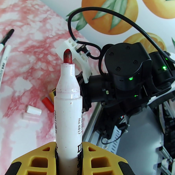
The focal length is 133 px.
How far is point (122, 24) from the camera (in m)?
0.529
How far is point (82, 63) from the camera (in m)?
0.258
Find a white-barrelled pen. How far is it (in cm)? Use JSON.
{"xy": [67, 108], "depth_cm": 6.8}
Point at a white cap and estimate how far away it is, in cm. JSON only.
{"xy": [33, 110], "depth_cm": 27.4}
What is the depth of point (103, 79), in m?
0.248
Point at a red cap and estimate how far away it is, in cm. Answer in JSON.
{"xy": [47, 103], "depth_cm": 30.7}
